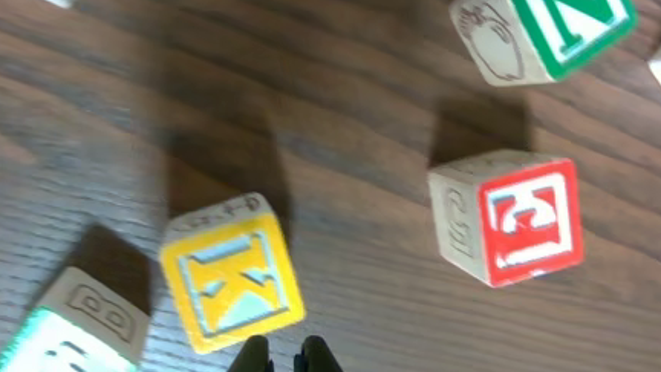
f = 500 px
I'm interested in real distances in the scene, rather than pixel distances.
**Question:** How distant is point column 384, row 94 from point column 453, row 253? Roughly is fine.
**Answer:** 5 centimeters.

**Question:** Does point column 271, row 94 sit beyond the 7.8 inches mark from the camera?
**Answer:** No.

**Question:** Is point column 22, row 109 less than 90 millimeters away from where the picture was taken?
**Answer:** No.

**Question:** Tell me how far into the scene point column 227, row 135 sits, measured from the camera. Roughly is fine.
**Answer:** 15 centimeters.

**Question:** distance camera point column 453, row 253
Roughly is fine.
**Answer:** 16 centimeters.

